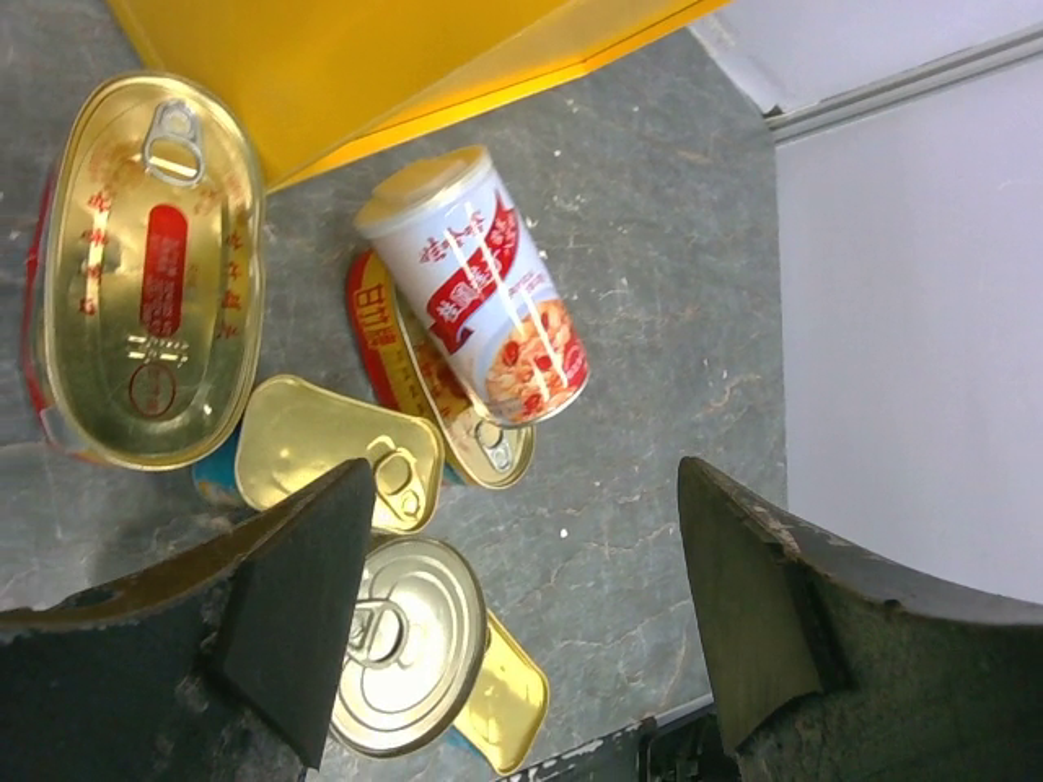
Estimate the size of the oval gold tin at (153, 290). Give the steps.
Physical span ≈ 14.4 cm
Opposite edges: (153, 75), (153, 468)
Span in the image = 468 - 75 = 393 px
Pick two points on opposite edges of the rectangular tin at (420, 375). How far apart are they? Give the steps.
Physical span ≈ 13.9 cm
Opposite edges: (346, 292), (516, 481)
Span in the image = √((516 - 346)² + (481 - 292)²) = 254 px
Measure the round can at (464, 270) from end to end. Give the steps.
Physical span ≈ 13.0 cm
Opposite edges: (410, 167), (543, 419)
Span in the image = √((543 - 410)² + (419 - 167)²) = 285 px
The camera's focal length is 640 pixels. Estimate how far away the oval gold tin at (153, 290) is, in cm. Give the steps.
Distance = focal length · physical span / span in the image = 640 · 14.4 / 393 = 23.5 cm
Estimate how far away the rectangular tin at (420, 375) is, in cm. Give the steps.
Distance = focal length · physical span / span in the image = 640 · 13.9 / 254 = 35.0 cm
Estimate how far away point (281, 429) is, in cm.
25.3
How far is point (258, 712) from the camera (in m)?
0.088
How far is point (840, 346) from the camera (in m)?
0.839
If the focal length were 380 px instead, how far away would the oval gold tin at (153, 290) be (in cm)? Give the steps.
Distance = focal length · physical span / span in the image = 380 · 14.4 / 393 = 13.9 cm
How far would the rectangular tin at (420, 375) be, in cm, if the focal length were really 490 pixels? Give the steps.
Distance = focal length · physical span / span in the image = 490 · 13.9 / 254 = 26.8 cm
